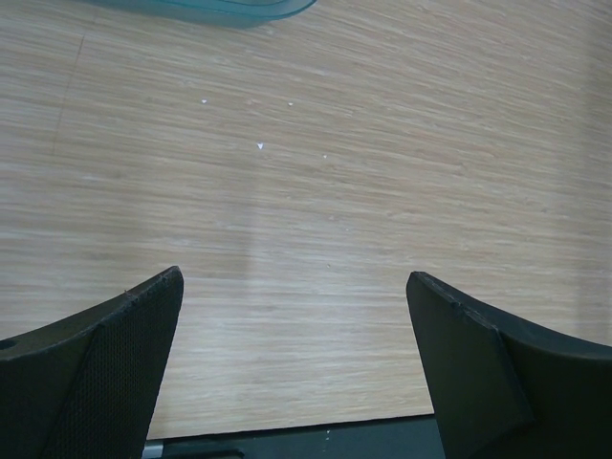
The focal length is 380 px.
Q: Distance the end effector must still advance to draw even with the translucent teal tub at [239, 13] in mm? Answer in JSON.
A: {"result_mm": 295}
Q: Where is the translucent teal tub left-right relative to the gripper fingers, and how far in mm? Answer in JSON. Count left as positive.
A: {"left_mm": 57}
